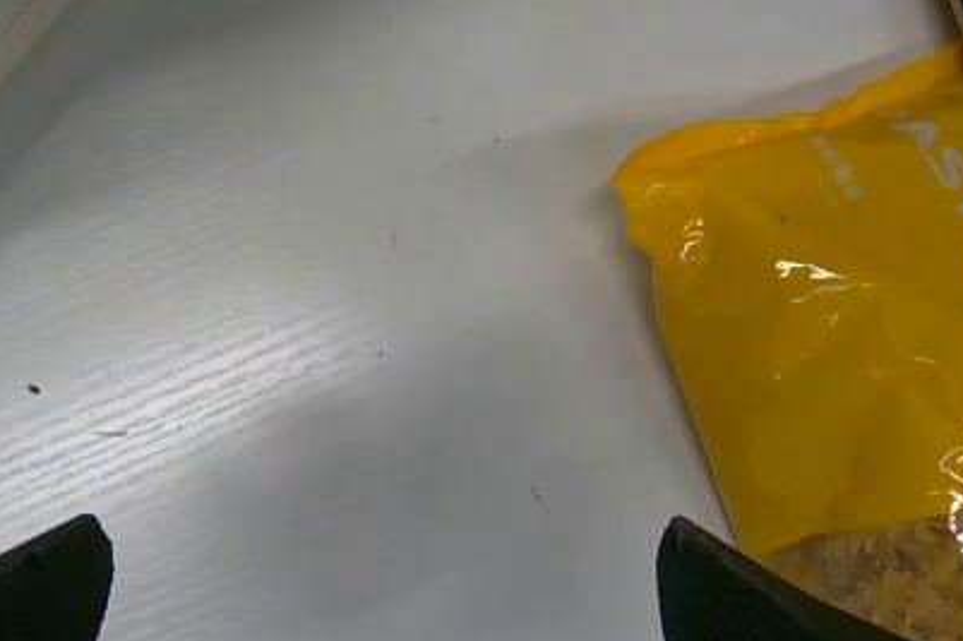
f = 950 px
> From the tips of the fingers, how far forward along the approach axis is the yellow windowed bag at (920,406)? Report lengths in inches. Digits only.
4
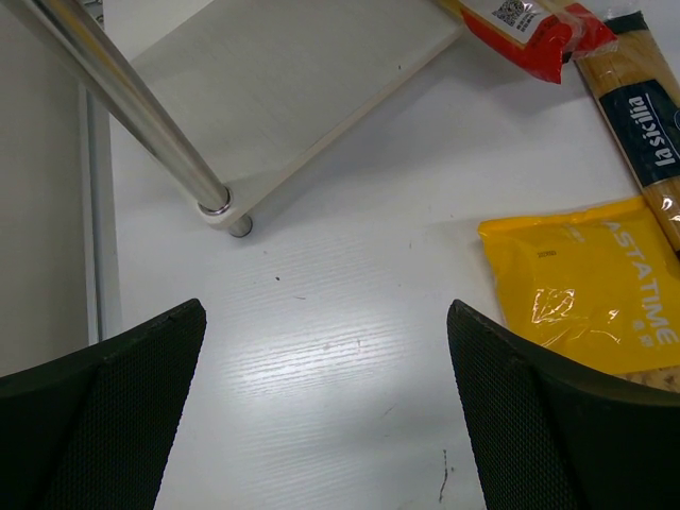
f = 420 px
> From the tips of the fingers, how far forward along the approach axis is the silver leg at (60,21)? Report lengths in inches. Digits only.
4
